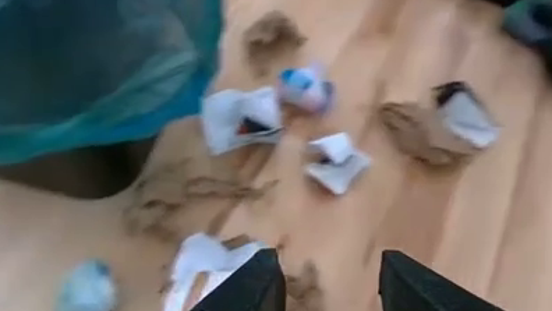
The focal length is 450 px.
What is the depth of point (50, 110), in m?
0.230
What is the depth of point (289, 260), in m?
0.372
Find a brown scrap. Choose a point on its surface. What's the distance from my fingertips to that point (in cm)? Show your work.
Where the fingertips would meet: pixel (332, 273), depth ≈ 11.0 cm
Brown scrap: pixel (273, 36), depth ≈ 50.1 cm
Ahead = object depth − fingertip depth = 50.1 − 11.0 = 39.1 cm
Right of the fingertips ≈ -2.9 cm
Down from the fingertips ≈ -19.4 cm
Straight-line distance = √(ahead² + right² + down²) = √(39.1² + (-2.9)² + (-19.4)²) = 43.7 cm
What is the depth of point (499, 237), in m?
0.410
